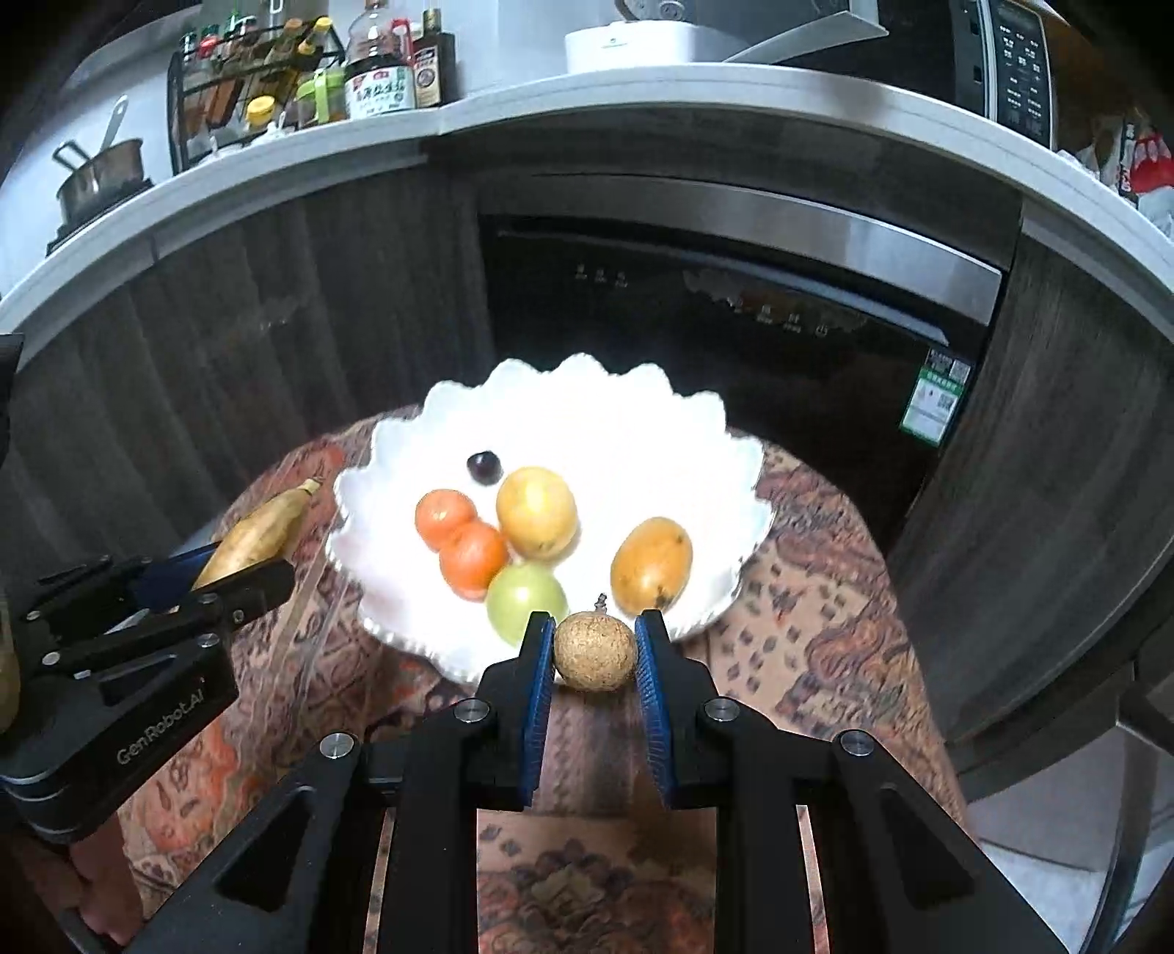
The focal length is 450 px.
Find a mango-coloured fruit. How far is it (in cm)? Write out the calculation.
Pixel: (652, 563)
Edge pixels: (619, 547), (683, 590)
Apparent span = sqrt((683 - 619)**2 + (590 - 547)**2) = 77 px
True span ~ 4.6 cm
Depth = focal length * true span / apparent span = 450 * 4.6 / 77 = 26.9 cm
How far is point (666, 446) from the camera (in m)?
0.344
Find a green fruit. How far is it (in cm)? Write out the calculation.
Pixel: (525, 599)
Edge pixels: (491, 623), (555, 576)
Apparent span = sqrt((555 - 491)**2 + (623 - 576)**2) = 79 px
True span ~ 4.5 cm
Depth = focal length * true span / apparent span = 450 * 4.5 / 79 = 25.6 cm
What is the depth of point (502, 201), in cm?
46.5
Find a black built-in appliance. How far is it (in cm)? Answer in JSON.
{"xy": [734, 293], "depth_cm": 38.2}
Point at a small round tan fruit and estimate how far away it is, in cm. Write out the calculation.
Pixel: (594, 652)
Edge pixels: (571, 615), (618, 688)
Apparent span = sqrt((618 - 571)**2 + (688 - 615)**2) = 87 px
True span ~ 2.3 cm
Depth = focal length * true span / apparent span = 450 * 2.3 / 87 = 11.9 cm
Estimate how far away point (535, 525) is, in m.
0.276
